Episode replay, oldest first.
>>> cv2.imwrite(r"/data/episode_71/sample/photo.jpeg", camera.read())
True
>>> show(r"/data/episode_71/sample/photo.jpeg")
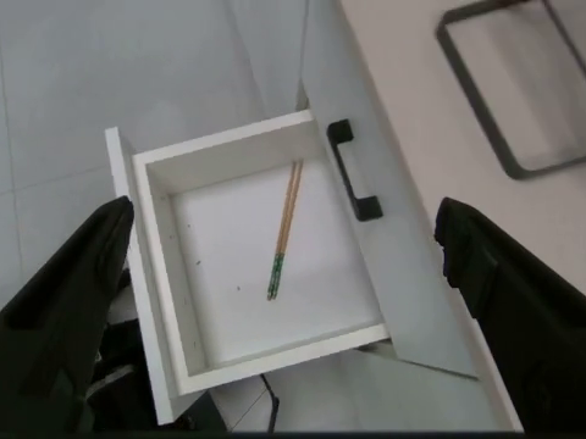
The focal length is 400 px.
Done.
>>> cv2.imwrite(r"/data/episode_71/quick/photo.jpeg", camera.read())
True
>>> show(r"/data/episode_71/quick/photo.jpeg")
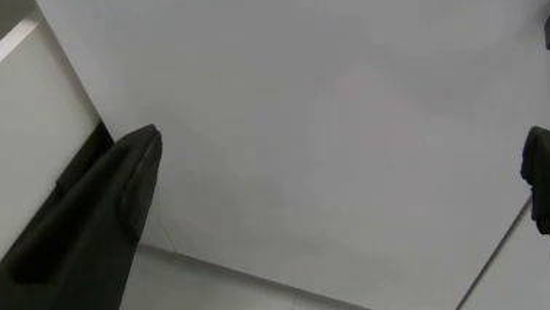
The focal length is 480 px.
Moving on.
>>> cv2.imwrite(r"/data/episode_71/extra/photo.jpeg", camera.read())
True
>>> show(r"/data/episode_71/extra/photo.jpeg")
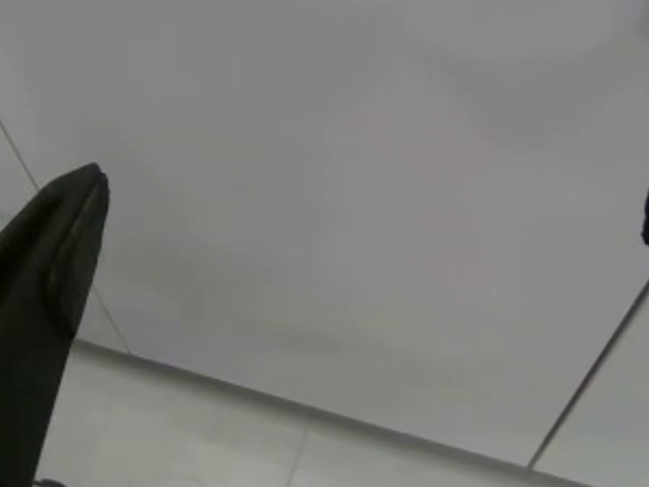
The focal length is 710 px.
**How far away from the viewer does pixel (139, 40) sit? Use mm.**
340 mm

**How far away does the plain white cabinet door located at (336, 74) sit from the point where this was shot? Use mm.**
319 mm

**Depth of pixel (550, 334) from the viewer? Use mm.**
440 mm

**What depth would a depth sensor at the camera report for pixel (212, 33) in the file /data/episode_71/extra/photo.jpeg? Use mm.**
322 mm

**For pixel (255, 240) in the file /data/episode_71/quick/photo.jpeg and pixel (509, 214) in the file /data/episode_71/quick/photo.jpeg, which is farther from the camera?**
Pixel (255, 240) in the file /data/episode_71/quick/photo.jpeg

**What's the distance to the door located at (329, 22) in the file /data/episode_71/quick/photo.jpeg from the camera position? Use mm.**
289 mm

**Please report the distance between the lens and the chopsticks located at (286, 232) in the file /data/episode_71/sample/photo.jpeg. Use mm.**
669 mm

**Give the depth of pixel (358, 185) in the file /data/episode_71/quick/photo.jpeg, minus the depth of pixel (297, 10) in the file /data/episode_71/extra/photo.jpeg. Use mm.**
118 mm

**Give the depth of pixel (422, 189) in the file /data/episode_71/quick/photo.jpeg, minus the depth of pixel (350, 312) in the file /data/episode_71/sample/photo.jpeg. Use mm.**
-258 mm

